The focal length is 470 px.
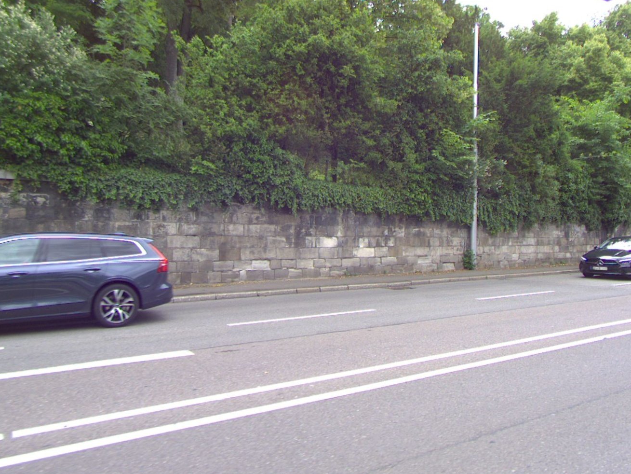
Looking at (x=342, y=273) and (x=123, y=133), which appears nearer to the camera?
(x=123, y=133)

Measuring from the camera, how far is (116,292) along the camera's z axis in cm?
714

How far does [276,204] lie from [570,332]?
26.4 ft

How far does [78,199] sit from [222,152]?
3617mm

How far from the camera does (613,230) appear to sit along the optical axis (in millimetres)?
24640

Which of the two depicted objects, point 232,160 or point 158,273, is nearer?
point 158,273

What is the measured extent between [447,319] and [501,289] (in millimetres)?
4554

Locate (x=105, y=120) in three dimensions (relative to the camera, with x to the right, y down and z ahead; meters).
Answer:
(-4.77, -2.53, 10.46)

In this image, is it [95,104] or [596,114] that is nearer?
[95,104]

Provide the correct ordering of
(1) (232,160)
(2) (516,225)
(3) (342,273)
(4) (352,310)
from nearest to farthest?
(4) (352,310) → (1) (232,160) → (3) (342,273) → (2) (516,225)

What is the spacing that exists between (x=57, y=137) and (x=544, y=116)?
18.0 meters

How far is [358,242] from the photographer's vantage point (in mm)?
15036

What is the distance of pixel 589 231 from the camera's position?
23.4 metres

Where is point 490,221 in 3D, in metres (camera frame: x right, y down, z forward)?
(6.72, -0.57, 18.71)

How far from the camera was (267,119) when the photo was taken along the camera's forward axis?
1270cm

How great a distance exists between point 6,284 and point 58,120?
15.4 ft

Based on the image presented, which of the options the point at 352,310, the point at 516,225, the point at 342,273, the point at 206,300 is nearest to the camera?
the point at 352,310

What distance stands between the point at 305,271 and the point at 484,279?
5.29 m

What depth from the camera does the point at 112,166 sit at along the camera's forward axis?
1072 centimetres

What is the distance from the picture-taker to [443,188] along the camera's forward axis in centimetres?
1697

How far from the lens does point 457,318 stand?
25.9 feet

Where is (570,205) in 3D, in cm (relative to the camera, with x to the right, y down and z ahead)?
(1130, -134, 2181)

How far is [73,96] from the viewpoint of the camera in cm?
971
